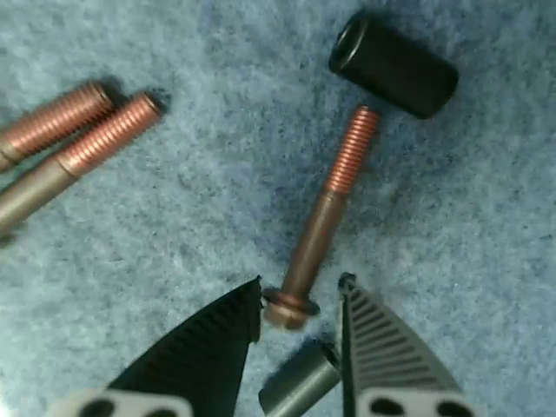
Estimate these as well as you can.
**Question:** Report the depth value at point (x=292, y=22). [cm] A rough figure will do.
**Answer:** About 11 cm from the camera.

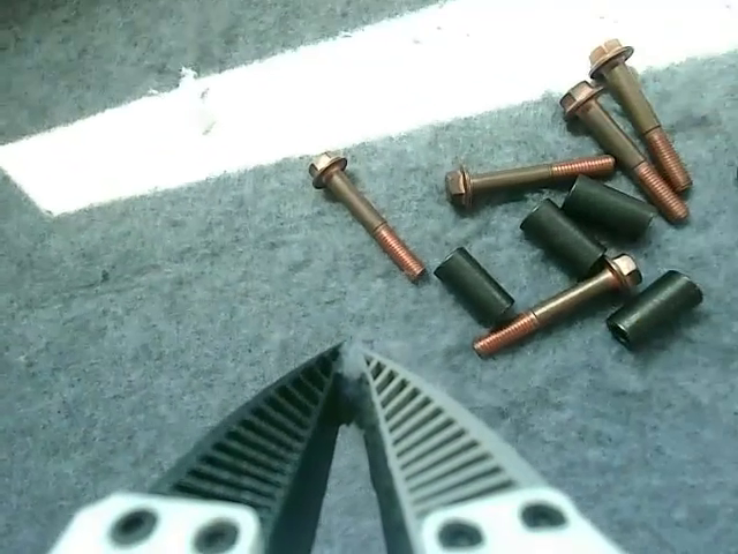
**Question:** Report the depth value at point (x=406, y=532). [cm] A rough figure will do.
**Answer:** About 8 cm from the camera.

